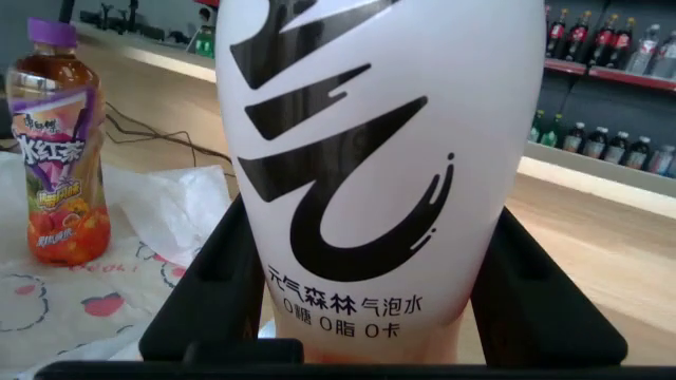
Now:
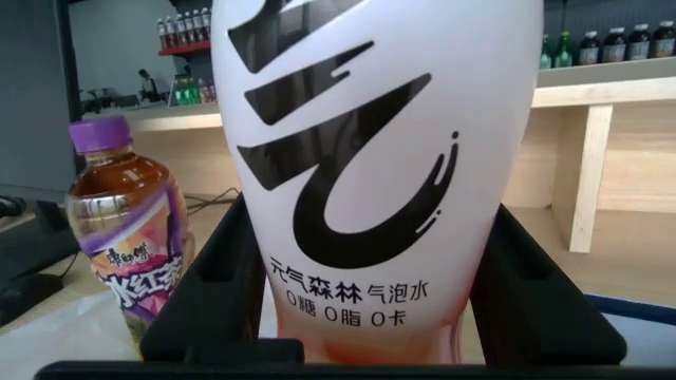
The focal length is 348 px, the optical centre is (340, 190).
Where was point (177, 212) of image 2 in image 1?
[92, 110]
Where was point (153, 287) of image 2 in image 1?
[53, 156]
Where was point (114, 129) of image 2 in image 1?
[63, 33]
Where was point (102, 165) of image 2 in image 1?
[46, 55]
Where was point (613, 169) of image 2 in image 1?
hidden
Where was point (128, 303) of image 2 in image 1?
[30, 161]
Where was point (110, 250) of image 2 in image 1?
[27, 115]
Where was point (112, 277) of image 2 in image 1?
[23, 135]
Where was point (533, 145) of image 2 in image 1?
hidden
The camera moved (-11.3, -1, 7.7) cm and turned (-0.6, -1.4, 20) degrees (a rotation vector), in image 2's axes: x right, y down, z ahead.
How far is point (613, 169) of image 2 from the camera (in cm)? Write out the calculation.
Same point in image 1: hidden, so can't triangulate
Depth by eye ≈ 42.6 cm
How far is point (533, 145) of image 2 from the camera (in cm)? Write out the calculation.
Same point in image 1: hidden, so can't triangulate
Depth by eye ≈ 43.2 cm
